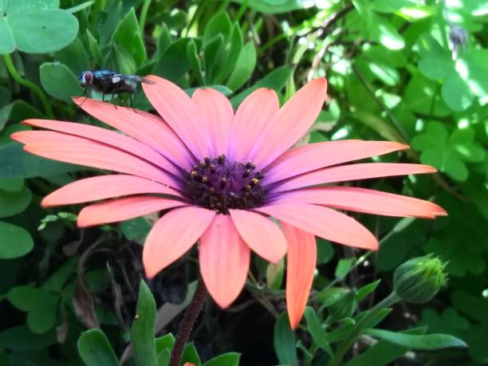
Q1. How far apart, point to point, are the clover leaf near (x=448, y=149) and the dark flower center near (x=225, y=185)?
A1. 6 cm

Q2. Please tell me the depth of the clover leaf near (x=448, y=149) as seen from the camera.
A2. 24 cm

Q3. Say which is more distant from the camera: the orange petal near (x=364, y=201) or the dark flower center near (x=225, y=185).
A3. the dark flower center

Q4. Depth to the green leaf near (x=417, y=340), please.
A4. 19 cm

